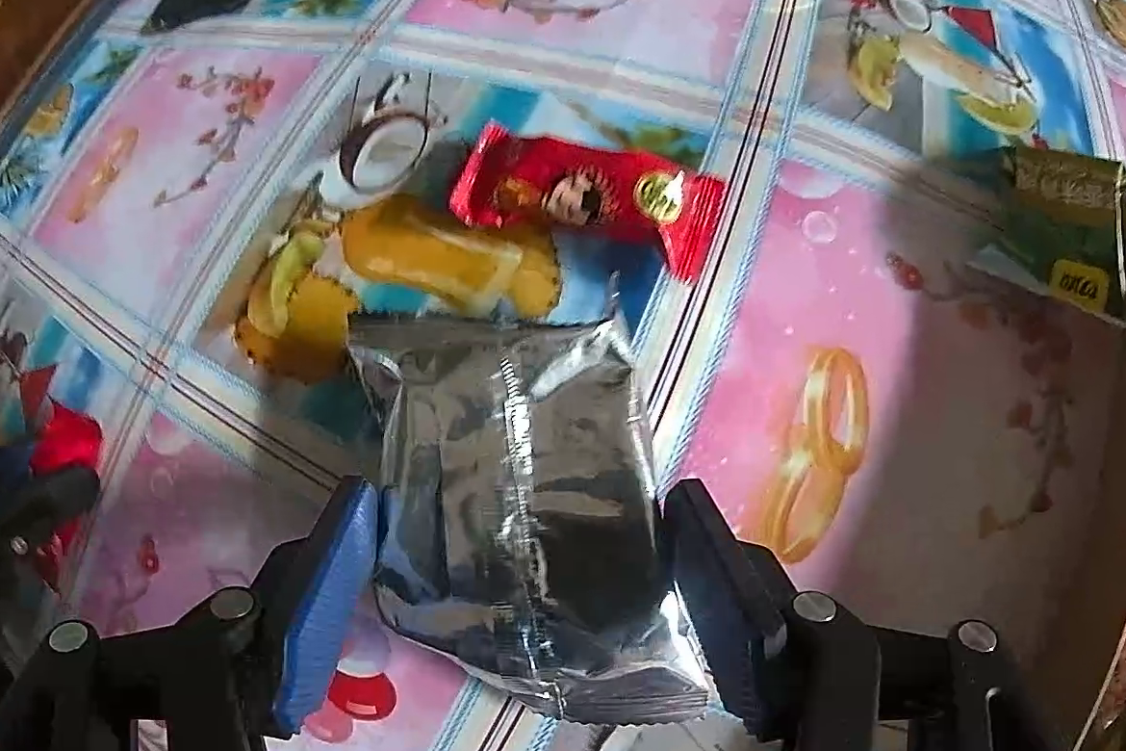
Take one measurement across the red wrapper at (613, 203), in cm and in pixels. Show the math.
True size ≈ 7.0 cm
Endpoints: (465, 165), (714, 229)
Apparent size = sqrt((714 - 465)^2 + (229 - 165)^2) = 257 px
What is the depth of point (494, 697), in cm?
12.1
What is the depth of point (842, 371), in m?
0.133
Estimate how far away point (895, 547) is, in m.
0.115
